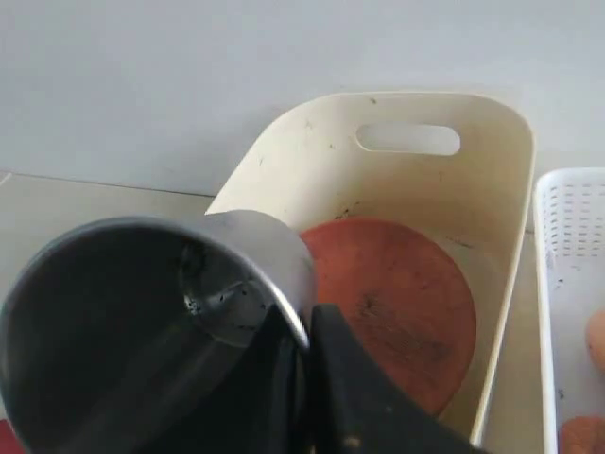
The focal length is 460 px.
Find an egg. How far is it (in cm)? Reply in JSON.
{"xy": [596, 328], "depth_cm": 28.3}
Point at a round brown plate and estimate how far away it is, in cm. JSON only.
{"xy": [400, 292], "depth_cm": 29.3}
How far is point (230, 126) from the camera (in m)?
0.434
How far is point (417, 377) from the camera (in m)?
0.257
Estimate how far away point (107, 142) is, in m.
0.539
